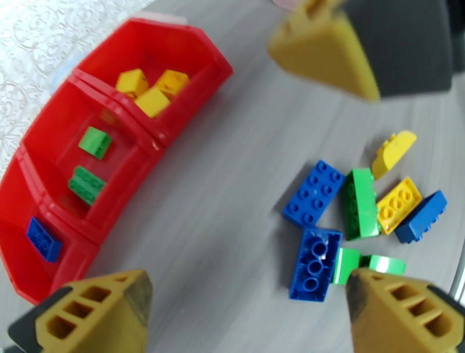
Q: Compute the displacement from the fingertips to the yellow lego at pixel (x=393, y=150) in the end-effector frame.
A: 15.1 centimetres right / 0.4 centimetres up / 13.9 centimetres forward
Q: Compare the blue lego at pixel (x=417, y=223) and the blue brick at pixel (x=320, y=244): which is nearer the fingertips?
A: the blue brick
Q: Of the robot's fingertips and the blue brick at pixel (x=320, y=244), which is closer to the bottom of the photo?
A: the robot's fingertips
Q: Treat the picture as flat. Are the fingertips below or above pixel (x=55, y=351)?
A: above
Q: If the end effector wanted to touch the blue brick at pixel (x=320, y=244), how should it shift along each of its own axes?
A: 6.1 centimetres right / 5.7 centimetres down / 7.9 centimetres forward
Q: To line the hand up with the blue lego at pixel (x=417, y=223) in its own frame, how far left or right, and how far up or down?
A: 16.6 centimetres right / 4.6 centimetres down
